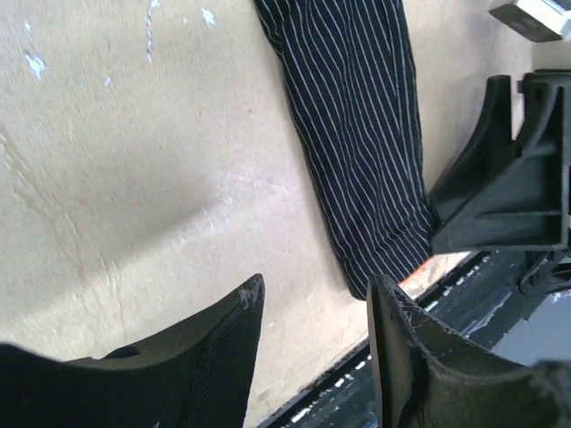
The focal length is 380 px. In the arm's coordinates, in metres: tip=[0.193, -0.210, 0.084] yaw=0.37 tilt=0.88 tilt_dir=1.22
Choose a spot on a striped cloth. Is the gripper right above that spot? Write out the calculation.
Striped cloth: at (339, 39)
Going straight down, the gripper lands at: (238, 239)
Gap right in the image ~ 0.055 m
Gap up in the image ~ 0.106 m
Image right, in the arm's axes = (cos(yaw), sin(yaw)) = (cos(0.37), sin(0.37)) = (0.932, 0.362)
Image up, in the arm's axes = (-sin(yaw), cos(yaw)) = (-0.362, 0.932)
Move = gap right * image right + gap up * image up = 0.055 * (0.932, 0.362) + 0.106 * (-0.362, 0.932) = (0.013, 0.119) m
Goal = tip + move = (0.193, -0.210) + (0.013, 0.119) = (0.206, -0.091) m
Length of the move = sqrt(0.013**2 + 0.119**2) = 0.120 m
Lined up (within 0.02 m)? 0.120 >= 0.02, so no
